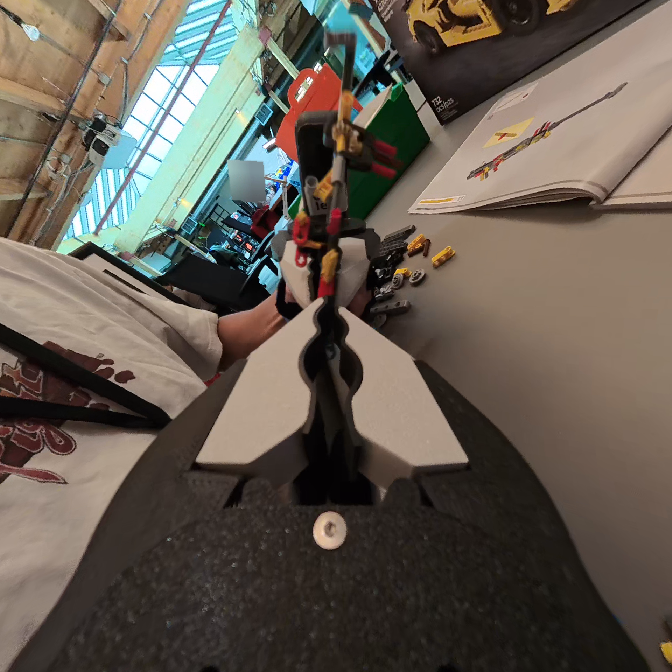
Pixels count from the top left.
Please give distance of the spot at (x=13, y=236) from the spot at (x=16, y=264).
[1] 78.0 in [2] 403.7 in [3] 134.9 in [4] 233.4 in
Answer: [4]
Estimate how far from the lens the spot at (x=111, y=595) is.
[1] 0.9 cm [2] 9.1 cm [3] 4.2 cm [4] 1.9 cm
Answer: [3]
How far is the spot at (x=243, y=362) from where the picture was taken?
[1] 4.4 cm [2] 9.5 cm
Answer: [2]
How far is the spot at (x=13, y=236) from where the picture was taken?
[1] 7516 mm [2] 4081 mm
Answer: [2]
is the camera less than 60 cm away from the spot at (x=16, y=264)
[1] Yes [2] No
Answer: [1]
